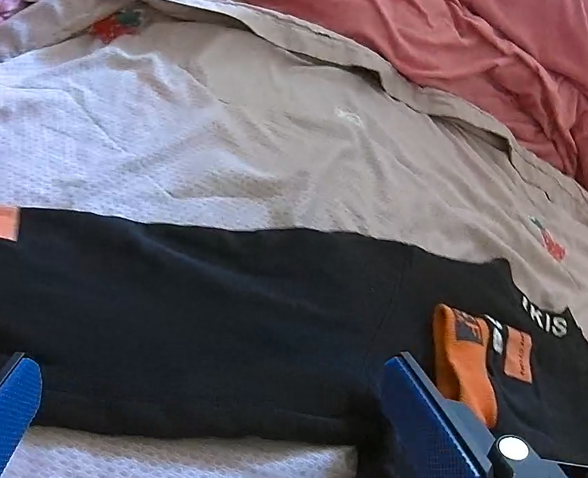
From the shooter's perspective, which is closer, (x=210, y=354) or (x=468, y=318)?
(x=210, y=354)

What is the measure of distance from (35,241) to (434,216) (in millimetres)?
335

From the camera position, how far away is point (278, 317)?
0.239 m

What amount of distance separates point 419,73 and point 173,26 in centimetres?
32.1

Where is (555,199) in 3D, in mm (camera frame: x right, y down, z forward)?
(418, -62, 570)

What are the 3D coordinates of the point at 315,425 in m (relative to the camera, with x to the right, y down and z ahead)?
(0.014, 0.096, 0.203)

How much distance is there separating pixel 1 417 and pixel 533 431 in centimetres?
34.0

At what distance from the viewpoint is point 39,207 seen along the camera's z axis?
21.2 cm

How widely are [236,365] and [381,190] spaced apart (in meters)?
0.225

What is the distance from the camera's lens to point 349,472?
0.203 m

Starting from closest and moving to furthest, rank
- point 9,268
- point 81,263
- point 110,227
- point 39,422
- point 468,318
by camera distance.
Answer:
1. point 39,422
2. point 9,268
3. point 81,263
4. point 110,227
5. point 468,318

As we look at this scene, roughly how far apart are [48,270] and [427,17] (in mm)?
551

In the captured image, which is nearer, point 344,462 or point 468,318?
point 344,462

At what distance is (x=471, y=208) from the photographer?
42.8 cm

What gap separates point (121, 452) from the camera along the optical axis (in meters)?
0.159

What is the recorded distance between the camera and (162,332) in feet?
0.663

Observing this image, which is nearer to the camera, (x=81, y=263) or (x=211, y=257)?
(x=81, y=263)

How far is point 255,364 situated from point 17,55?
0.310 m

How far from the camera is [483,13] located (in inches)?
20.89

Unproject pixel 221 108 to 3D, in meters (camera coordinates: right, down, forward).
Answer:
(-0.059, -0.112, 0.344)

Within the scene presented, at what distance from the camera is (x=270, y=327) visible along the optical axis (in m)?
0.232

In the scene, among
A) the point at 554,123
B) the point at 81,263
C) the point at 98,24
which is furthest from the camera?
the point at 554,123

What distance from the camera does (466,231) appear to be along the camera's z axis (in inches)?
15.55
